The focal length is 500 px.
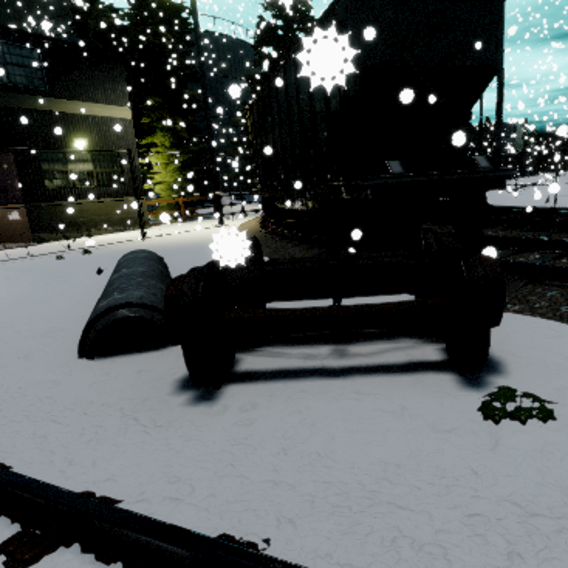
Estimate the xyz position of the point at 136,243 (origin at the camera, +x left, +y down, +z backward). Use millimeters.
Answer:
(4917, -1283, -17718)

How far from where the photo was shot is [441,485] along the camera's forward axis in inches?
93.8

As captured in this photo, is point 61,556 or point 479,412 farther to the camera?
point 479,412

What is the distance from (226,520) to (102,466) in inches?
38.8

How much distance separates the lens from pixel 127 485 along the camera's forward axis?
8.33ft

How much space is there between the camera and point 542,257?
7.73 m

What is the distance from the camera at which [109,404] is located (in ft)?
12.8

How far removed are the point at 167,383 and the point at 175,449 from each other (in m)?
1.33

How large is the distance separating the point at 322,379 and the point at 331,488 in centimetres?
159

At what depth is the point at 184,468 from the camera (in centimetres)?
267

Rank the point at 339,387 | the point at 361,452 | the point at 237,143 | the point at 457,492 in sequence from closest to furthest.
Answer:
the point at 457,492 < the point at 361,452 < the point at 339,387 < the point at 237,143

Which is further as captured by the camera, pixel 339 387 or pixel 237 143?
pixel 237 143

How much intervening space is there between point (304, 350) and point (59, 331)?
3369 millimetres

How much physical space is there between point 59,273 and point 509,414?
11.0 meters

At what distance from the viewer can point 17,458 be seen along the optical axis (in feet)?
9.66

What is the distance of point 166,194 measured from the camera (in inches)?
1137

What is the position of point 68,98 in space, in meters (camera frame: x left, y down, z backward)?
(8.67, -7.49, -22.11)

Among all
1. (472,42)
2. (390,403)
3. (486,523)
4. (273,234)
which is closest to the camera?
(486,523)

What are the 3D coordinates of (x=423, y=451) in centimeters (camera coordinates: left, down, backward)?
(-81, 97, -272)

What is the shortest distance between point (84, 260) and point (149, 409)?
11.1 m

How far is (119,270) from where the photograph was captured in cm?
800

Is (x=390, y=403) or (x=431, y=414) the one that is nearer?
(x=431, y=414)

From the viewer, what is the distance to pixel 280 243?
13.1 m
